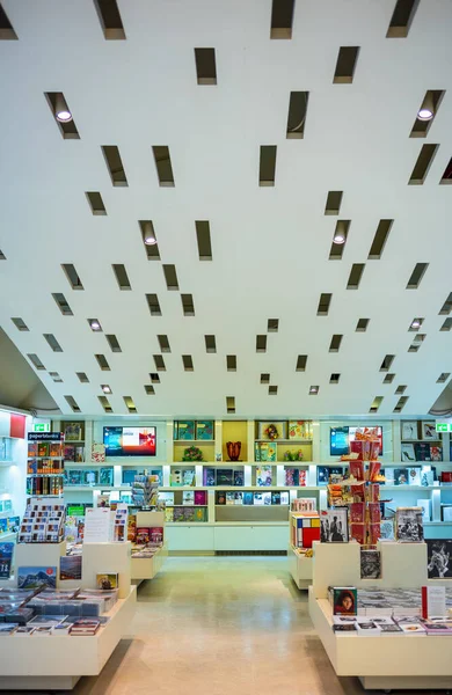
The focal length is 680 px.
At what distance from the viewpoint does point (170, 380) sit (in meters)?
10.3

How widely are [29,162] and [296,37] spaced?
275 centimetres

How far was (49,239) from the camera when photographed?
7.45 m

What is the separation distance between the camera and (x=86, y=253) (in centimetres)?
764

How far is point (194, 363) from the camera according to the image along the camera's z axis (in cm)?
980

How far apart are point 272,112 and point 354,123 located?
2.41 ft

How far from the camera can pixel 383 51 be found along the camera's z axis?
5457 mm

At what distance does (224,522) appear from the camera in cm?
1223

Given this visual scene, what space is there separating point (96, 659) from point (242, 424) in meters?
7.94

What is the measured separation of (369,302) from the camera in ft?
27.7

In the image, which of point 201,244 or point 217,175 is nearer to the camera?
point 217,175

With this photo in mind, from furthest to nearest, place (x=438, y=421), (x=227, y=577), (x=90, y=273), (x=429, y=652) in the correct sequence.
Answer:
(x=438, y=421)
(x=227, y=577)
(x=90, y=273)
(x=429, y=652)

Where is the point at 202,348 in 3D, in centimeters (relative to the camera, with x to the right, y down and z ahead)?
(-33, 1, 942)

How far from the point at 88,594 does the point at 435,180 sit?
5.04m

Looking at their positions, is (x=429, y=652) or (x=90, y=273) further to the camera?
(x=90, y=273)

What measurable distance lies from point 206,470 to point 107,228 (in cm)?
649

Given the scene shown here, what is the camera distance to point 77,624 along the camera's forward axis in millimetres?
5250

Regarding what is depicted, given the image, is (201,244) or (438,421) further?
(438,421)

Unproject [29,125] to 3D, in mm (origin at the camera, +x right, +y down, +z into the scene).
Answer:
(-1767, -1997, 6105)

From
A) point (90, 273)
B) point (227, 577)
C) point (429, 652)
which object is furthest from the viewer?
point (227, 577)

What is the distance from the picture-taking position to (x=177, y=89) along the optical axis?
5.78 metres

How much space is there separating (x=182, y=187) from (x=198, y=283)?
158 cm

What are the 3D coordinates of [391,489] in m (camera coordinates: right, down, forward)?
(3.08, 2.65, 12.65)
